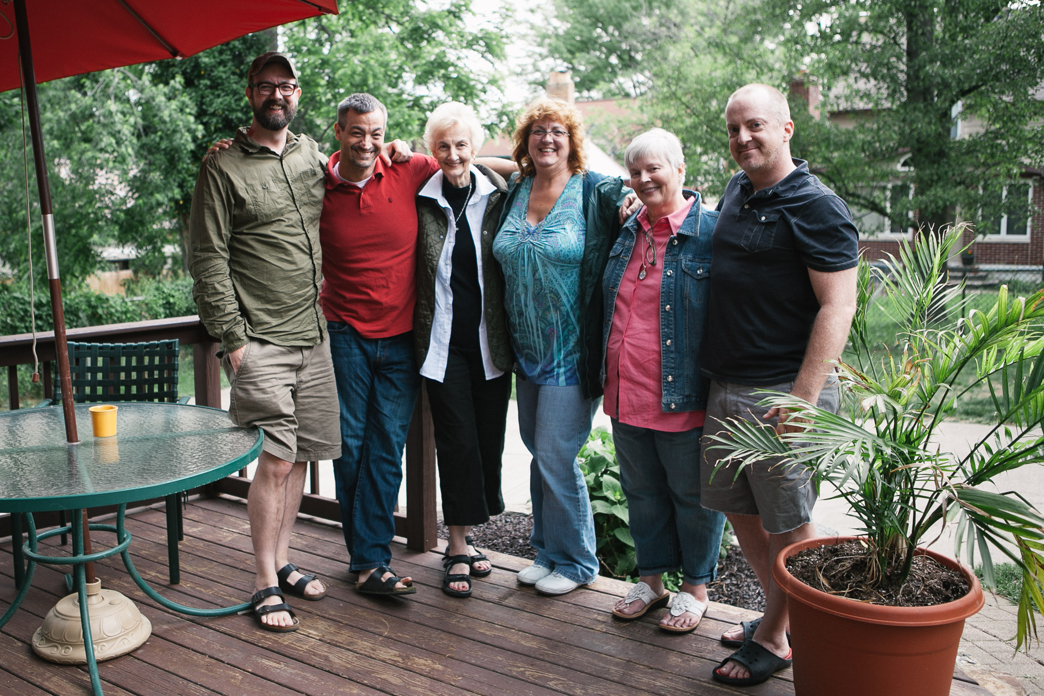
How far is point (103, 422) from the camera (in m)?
2.46
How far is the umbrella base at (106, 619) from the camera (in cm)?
252.3
